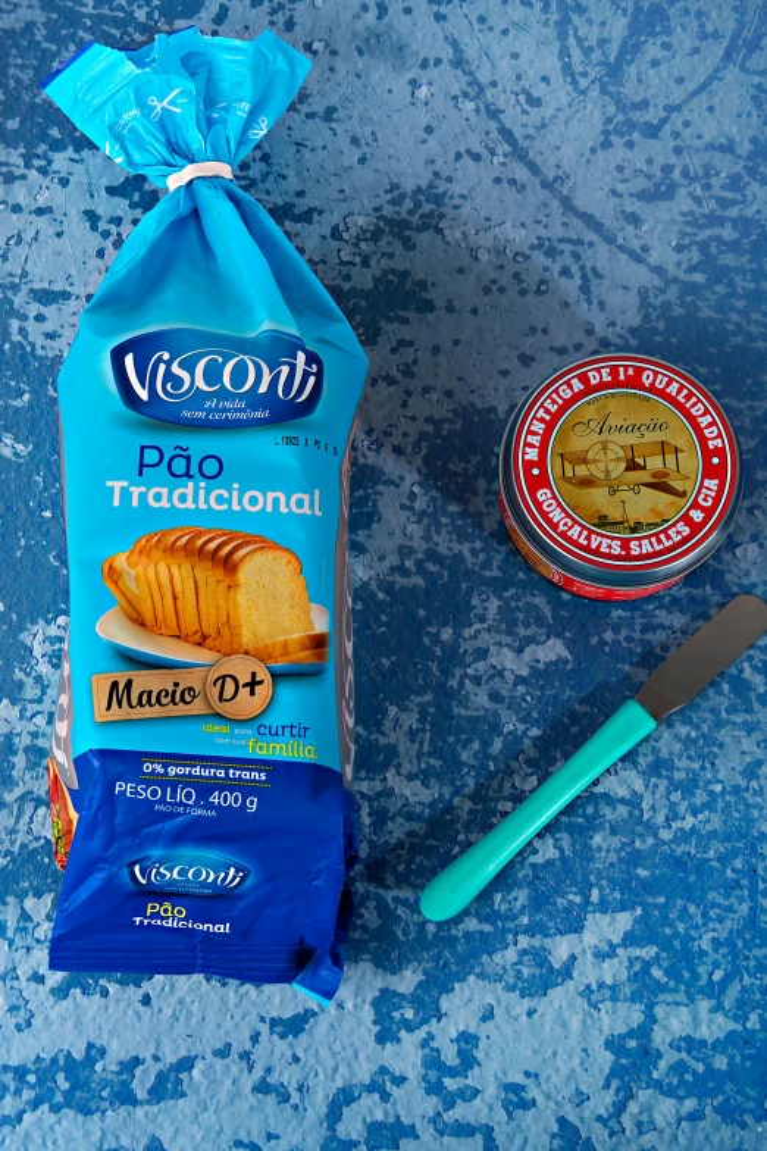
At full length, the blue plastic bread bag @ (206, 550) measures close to 34.0 centimetres.
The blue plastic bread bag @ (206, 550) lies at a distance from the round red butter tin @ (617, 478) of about 16.1 centimetres.
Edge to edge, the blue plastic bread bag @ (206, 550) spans 9.8 centimetres.
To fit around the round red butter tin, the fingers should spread 9.2 centimetres.
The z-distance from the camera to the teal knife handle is 61.5 centimetres.
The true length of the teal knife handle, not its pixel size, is 11.7 centimetres.
